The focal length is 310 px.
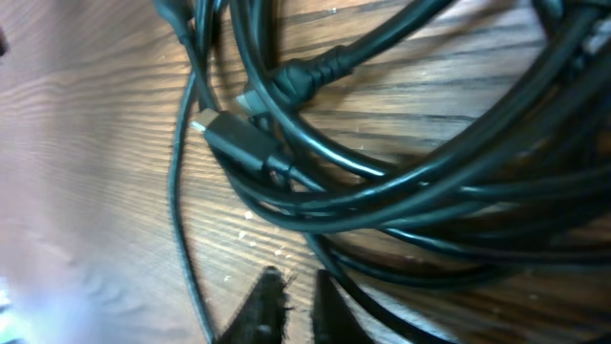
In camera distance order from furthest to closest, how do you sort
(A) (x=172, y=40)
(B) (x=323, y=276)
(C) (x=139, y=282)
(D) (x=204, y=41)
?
(C) (x=139, y=282) > (A) (x=172, y=40) > (D) (x=204, y=41) > (B) (x=323, y=276)

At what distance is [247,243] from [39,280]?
0.436 metres

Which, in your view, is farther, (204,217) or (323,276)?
(204,217)

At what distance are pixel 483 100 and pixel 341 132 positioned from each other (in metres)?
0.039

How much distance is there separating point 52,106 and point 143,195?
0.155 meters

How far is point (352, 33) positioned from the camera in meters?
0.089

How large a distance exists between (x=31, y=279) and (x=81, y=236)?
0.263 m

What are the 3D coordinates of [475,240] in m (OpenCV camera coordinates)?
(0.042, 0.017, 0.074)

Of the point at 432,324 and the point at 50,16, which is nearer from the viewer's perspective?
the point at 432,324

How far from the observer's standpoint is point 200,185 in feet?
0.478

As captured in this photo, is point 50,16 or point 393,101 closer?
point 393,101

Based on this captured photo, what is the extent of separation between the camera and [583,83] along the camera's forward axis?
5.6 cm

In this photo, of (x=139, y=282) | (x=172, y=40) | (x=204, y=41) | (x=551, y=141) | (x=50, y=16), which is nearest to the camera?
(x=551, y=141)

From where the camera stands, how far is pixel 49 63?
0.247 m

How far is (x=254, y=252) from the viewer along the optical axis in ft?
0.427

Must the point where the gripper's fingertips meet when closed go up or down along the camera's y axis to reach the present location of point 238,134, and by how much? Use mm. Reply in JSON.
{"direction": "up", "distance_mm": 46}

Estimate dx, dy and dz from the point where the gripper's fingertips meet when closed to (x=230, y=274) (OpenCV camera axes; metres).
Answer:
(-0.033, 0.013, 0.049)

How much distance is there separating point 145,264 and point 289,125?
0.165 metres

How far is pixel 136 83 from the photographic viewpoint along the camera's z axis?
0.167m

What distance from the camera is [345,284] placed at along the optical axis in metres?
0.101

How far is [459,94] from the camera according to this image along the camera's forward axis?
75 millimetres

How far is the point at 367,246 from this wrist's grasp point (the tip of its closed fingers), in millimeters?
23

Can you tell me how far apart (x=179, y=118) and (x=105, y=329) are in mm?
237

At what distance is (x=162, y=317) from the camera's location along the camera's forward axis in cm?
19.5

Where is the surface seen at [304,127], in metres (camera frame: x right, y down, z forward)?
(0.000, -0.012, 0.084)

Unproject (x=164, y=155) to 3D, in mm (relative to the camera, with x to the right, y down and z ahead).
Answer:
(-72, -8, 161)

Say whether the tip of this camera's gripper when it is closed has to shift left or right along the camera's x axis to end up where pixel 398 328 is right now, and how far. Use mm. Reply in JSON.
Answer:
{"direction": "right", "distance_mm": 29}
